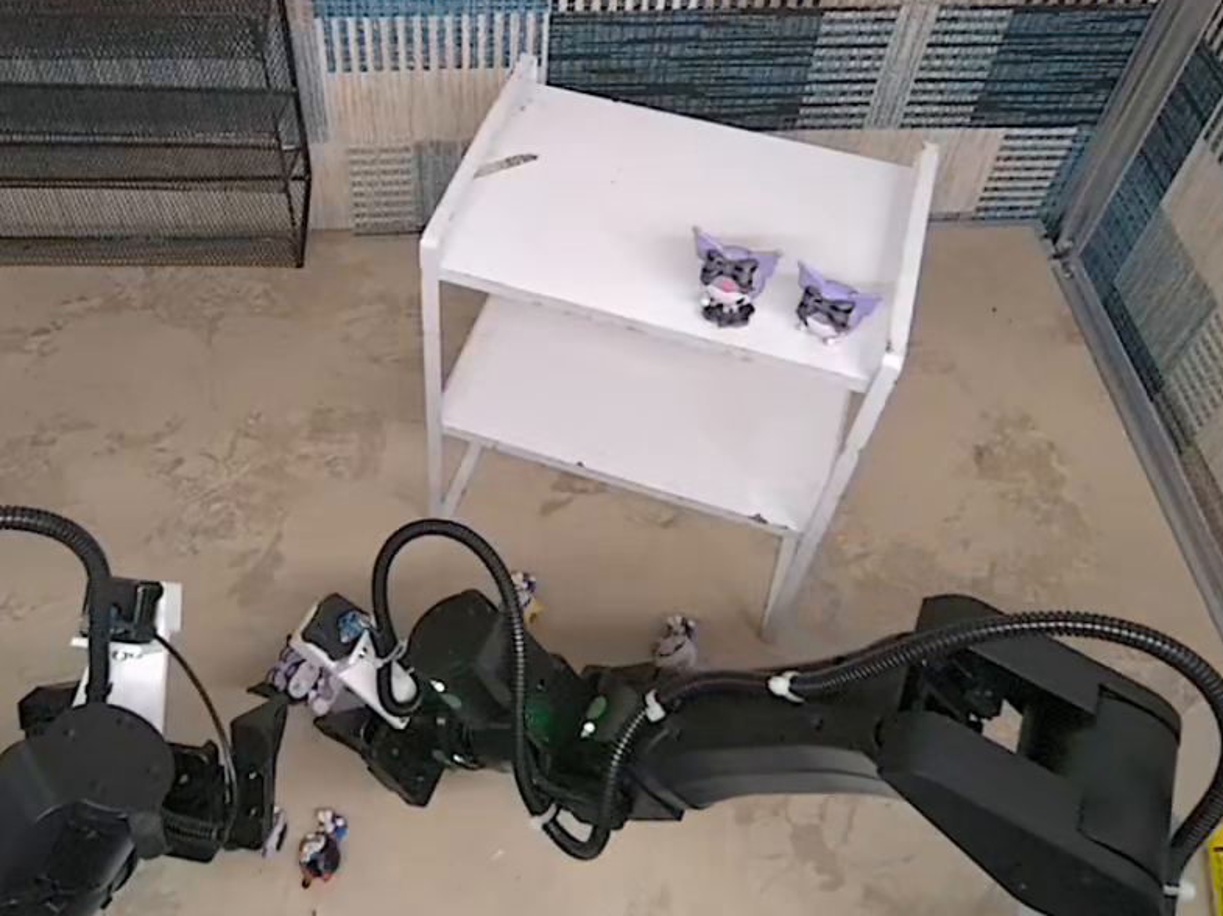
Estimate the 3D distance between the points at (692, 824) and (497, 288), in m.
0.426
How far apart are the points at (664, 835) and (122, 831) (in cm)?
49.2
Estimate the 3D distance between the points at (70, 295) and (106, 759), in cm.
78.1
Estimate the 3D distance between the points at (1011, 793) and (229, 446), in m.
0.740
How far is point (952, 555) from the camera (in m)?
1.007
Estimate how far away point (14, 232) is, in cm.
124.6
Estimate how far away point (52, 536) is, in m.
0.496
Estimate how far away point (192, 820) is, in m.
0.600
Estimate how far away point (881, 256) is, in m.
0.755
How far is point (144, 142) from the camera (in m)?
1.178
